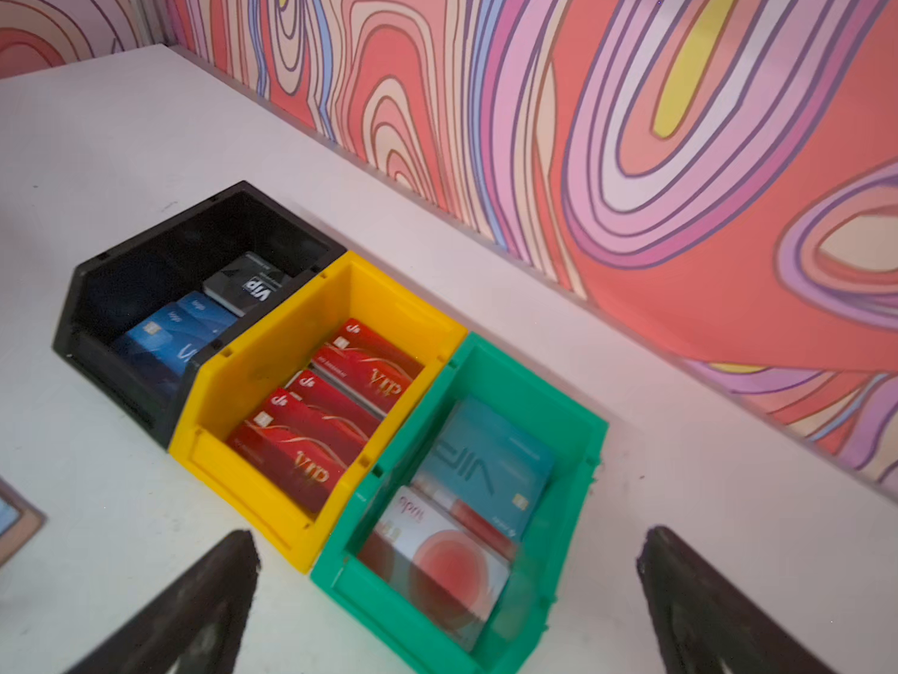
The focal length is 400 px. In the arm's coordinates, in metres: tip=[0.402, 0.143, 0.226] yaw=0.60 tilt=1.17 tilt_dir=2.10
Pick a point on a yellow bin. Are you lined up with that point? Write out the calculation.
Yellow bin: at (259, 362)
Going straight down, the gripper lands at: (389, 629)
Gap right in the image ≈ -0.107 m
Gap up in the image ≈ 0.142 m
Image right, in the arm's axes = (cos(yaw), sin(yaw)) = (cos(0.60), sin(0.60)) = (0.825, 0.565)
Image up, in the arm's axes = (-sin(yaw), cos(yaw)) = (-0.565, 0.825)
Move = gap right · image right + gap up · image up = -0.107 · (0.825, 0.565) + 0.142 · (-0.565, 0.825) = (-0.169, 0.057) m
Target = tip + move = (0.402, 0.143) + (-0.169, 0.057) = (0.233, 0.200) m
Distance to move = √((-0.169)² + 0.057²) = 0.178 m
Lined up (within 0.02 m)? 0.178 ≥ 0.02, so no
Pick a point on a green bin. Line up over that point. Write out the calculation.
Green bin: at (482, 372)
Going straight down, the gripper lands at: (389, 629)
Gap right in the image ≈ 0.057 m
Gap up in the image ≈ 0.155 m
Image right, in the arm's axes = (cos(yaw), sin(yaw)) = (cos(0.60), sin(0.60)) = (0.825, 0.565)
Image up, in the arm's axes = (-sin(yaw), cos(yaw)) = (-0.565, 0.825)
Move = gap right · image right + gap up · image up = 0.057 · (0.825, 0.565) + 0.155 · (-0.565, 0.825) = (-0.041, 0.160) m
Target = tip + move = (0.402, 0.143) + (-0.041, 0.160) = (0.361, 0.303) m
Distance to move = √((-0.041)² + 0.160²) = 0.165 m
Lined up to begin with (within 0.02 m)? 0.165 ≥ 0.02, so no
